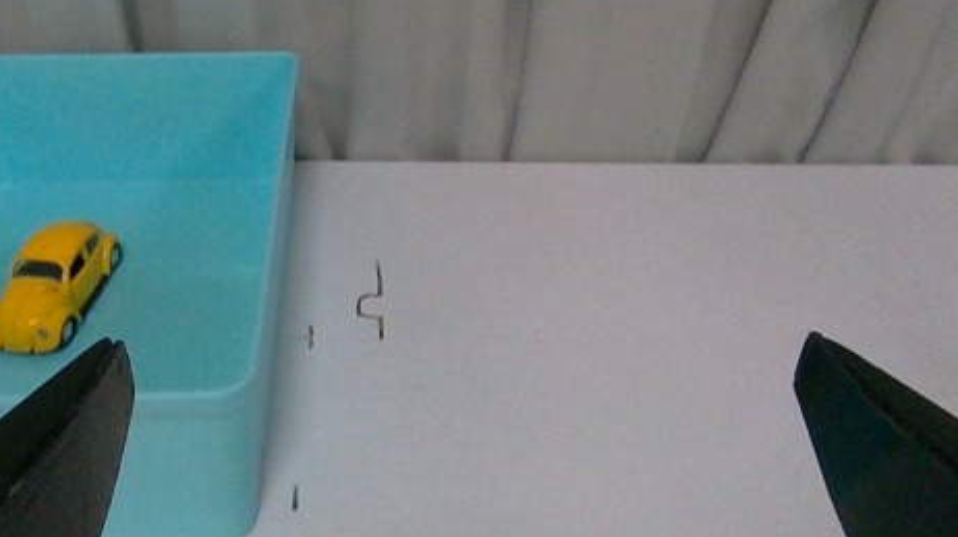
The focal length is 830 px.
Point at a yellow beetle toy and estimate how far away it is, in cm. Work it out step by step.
Pixel: (52, 285)
Edges: (14, 353), (86, 225)
Span in pixels = √((86 − 14)² + (353 − 225)²) = 147 px
Real span ≈ 8.2 cm
Distance = focal length × real span ÷ span in pixels = 830 × 8.2 ÷ 147 = 46.3 cm
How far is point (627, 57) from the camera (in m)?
0.569
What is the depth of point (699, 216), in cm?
61.1
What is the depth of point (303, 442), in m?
0.415
